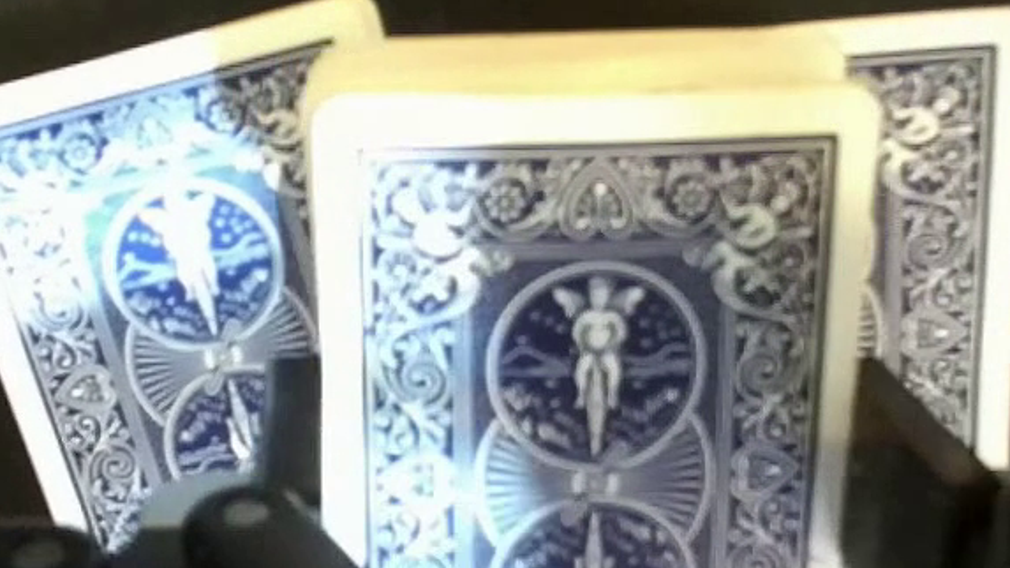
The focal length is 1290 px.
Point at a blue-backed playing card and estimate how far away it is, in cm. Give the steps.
Position in the image: (589, 253)
Endpoints: (325, 405), (849, 397)
Apparent span = sqrt((849 - 325)^2 + (405 - 397)^2) = 524 px
Real span: about 6.1 cm
Depth = focal length * real span / apparent span = 1290 * 6.1 / 524 = 15.0 cm
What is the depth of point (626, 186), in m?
0.144
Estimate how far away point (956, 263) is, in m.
0.178
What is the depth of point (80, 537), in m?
0.117
